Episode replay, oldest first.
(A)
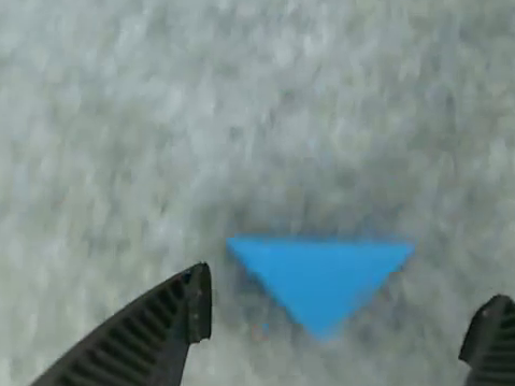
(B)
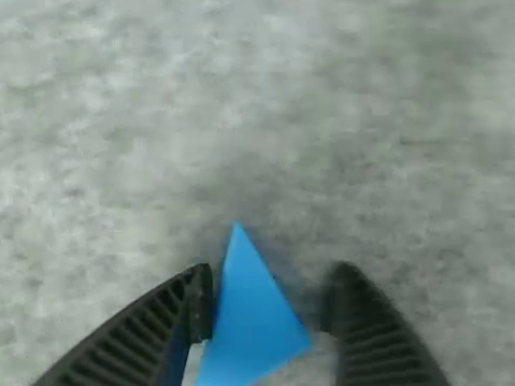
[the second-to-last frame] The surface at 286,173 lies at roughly fourteen centimetres from the camera.
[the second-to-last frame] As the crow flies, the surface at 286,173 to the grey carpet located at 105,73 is six centimetres.
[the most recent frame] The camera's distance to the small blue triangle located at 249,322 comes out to eleven centimetres.
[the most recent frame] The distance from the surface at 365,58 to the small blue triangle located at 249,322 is seven centimetres.
